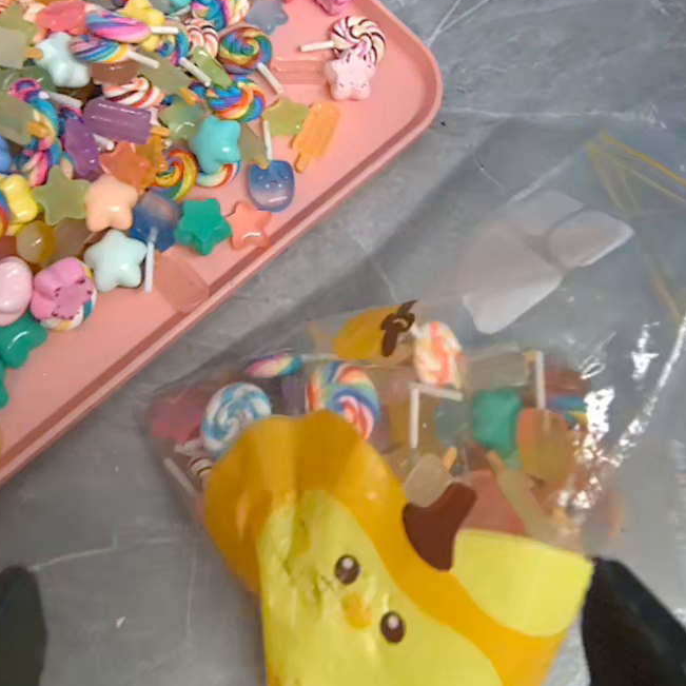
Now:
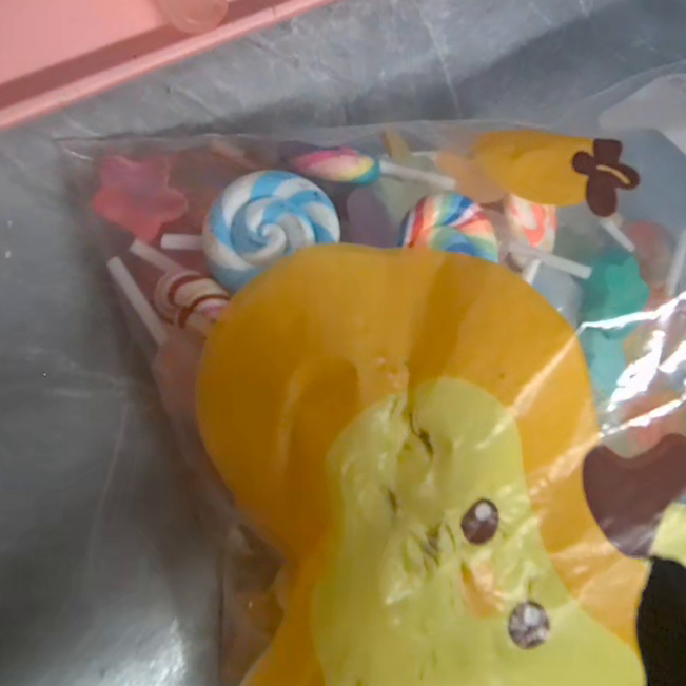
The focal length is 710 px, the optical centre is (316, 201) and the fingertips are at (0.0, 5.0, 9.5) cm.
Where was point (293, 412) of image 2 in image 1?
[244, 525]
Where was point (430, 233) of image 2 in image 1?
[319, 393]
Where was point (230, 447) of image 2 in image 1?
[235, 551]
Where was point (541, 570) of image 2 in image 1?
[392, 591]
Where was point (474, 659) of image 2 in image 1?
[363, 655]
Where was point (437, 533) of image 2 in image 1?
[317, 581]
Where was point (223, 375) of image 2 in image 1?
[211, 512]
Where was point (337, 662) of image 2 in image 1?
[281, 670]
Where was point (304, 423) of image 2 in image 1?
[250, 530]
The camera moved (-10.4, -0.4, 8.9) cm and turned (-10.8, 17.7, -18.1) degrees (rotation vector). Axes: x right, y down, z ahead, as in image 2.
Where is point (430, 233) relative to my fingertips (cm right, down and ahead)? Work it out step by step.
Same point in image 1: (319, 393)
Lens distortion: small
Without the rotation = (319, 393) rotated by (10.8, -17.7, 18.1) degrees = (58, 219)
Disparity in x = 58 − 430 = -372 px
Pixels from centre = 58 − 316 = -258 px
Depth = (focal length × move right − pixels from centre × move ahead) / disparity = (710 × (-10.4) − (-258) × 8.9) / (-372) = (-7384 − (-2296.2)) / (-372) = -5087.8 / (-372) = 13.7 cm
Right of the camera = (x − centre x) × depth / focal length = (430 − 316) × 13.7 / 710 = 2.2 cm
Down from the camera = (y − centre y) × depth / focal length = (233 − 201) × 13.7 / 710 = 0.6 cm
From the fingertips = (right, down, depth) − fingertips = (2.2, 0.6, 13.7) − (0.0, 5.0, 9.5) = (2.2, -4.4, 4.2) cm
Would closing now pinch that exact spot? no
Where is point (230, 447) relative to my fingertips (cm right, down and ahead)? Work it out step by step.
Same point in image 1: (235, 551)
Lens distortion: small
Without the rotation = (235, 551) rotated by (10.8, -17.7, 18.1) degrees = (-78, 348)
Disparity in x = -78 − 230 = -308 px
Pixels from centre = -78 − 316 = -394 px
Depth = (focal length × move right − pixels from centre × move ahead) / disparity = (710 × (-10.4) − (-394) × 8.9) / (-308) = (-7384 − (-3506.6)) / (-308) = -3877.4 / (-308) = 12.6 cm
Right of the camera ≈ -1.5 cm
Down from the camera ≈ 4.1 cm
From the fingertips = (right, down, depth) − fingertips = (-1.5, 4.1, 12.6) − (0.0, 5.0, 9.5) = (-1.5, -0.9, 3.1) cm
Would closing now pinch that exact spot? no
